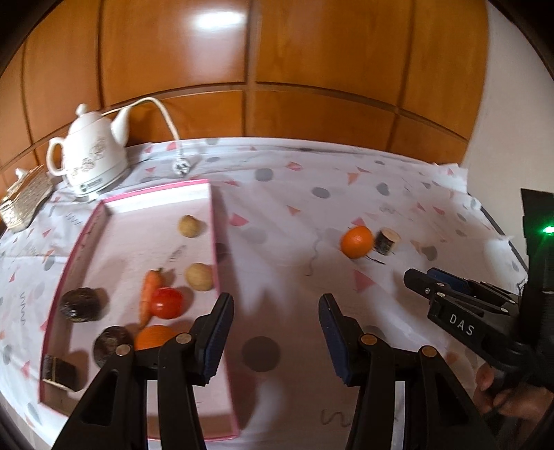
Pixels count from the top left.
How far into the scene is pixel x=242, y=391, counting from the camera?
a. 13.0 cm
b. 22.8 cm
a.

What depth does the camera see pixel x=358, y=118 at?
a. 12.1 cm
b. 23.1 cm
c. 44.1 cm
c.

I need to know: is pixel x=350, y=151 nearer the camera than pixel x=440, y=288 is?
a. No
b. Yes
a.

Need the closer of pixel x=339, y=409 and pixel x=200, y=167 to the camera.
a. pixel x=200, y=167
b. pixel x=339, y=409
b.

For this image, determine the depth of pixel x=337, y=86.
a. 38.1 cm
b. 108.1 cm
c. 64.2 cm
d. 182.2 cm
a.

